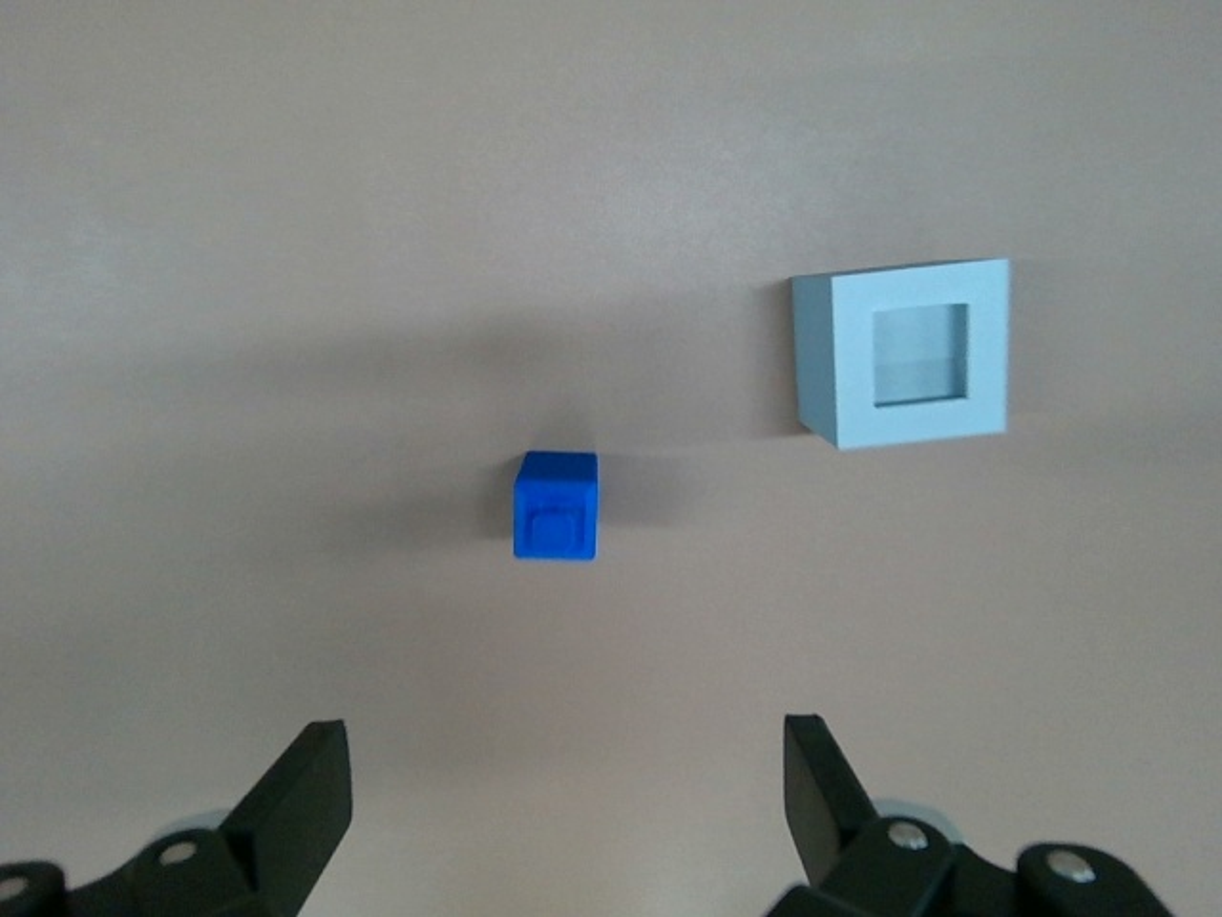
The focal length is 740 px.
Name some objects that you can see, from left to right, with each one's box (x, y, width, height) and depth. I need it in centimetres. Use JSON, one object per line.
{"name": "blue cube", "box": [514, 451, 86, 111], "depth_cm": 39.0}
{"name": "light blue hollow box", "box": [790, 260, 220, 189], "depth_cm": 38.5}

